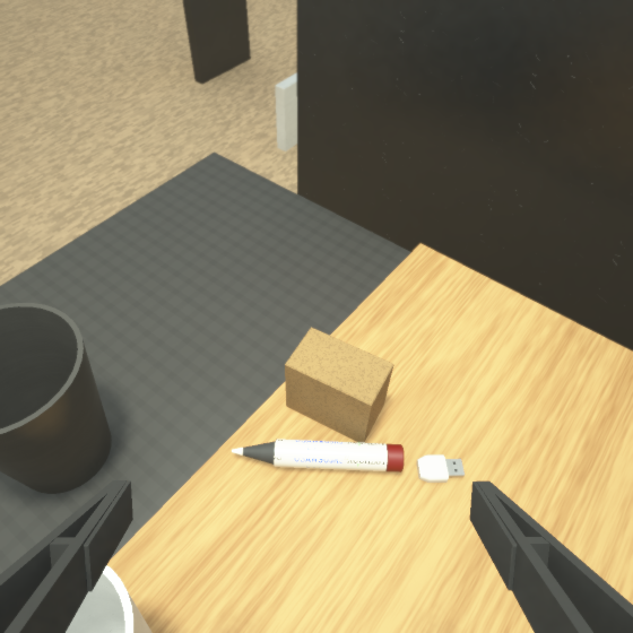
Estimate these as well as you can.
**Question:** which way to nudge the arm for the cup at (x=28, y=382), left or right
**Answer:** Left.

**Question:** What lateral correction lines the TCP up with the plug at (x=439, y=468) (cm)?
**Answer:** Right: 9.1 centimeters.

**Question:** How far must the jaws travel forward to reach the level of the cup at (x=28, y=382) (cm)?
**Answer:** 21.6 centimeters.

